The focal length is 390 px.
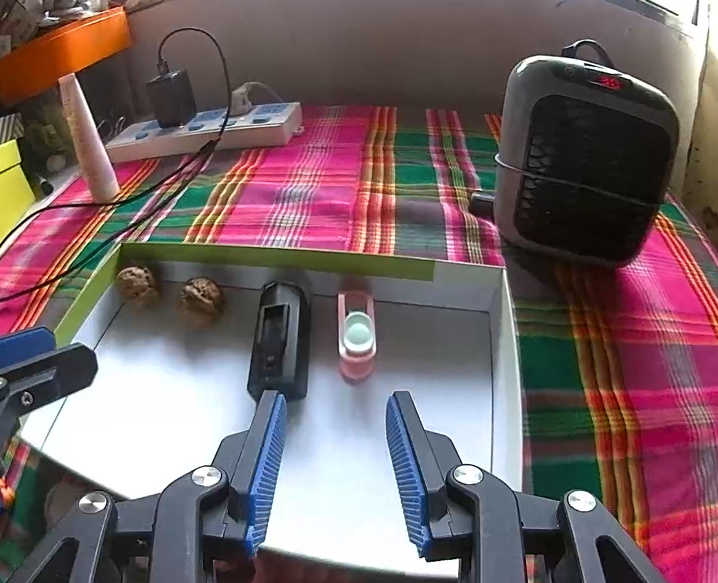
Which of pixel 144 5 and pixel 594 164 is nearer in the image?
pixel 594 164

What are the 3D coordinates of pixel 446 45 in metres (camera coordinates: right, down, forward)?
(0.124, -0.337, 0.442)

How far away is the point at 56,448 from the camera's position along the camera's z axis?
6.03 inches

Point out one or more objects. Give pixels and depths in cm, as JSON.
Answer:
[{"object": "mint button", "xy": [355, 334], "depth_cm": 17.8}]

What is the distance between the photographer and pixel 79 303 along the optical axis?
0.614 ft

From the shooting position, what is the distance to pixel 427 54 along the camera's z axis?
45.4cm

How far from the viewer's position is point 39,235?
30.7 cm

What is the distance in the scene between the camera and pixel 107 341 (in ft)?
0.675

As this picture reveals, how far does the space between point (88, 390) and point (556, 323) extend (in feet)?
0.925

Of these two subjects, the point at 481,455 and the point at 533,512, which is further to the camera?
the point at 481,455

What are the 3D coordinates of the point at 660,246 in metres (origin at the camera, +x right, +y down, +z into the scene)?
(0.268, -0.043, 0.263)

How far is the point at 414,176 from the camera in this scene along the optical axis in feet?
1.071

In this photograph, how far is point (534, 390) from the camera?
0.591ft

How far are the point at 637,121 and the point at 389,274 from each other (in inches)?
6.83

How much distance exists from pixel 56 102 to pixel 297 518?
608 mm

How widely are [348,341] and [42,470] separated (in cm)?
19.2

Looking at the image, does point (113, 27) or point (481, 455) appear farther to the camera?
point (113, 27)

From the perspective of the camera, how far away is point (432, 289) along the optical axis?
20.8 centimetres
